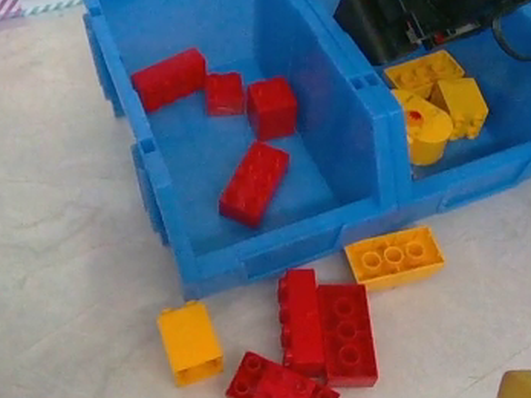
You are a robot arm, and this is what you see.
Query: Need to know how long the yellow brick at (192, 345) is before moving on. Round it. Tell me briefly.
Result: A ruler laid along the yellow brick at (192, 345) would read about 5cm.
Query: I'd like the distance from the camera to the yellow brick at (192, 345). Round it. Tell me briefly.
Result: The distance from the camera to the yellow brick at (192, 345) is 37cm.
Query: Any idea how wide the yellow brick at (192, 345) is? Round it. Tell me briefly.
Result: The yellow brick at (192, 345) has a width of 3cm.
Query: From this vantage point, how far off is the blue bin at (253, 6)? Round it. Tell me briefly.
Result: The estimated depth of the blue bin at (253, 6) from the camera is 51cm.
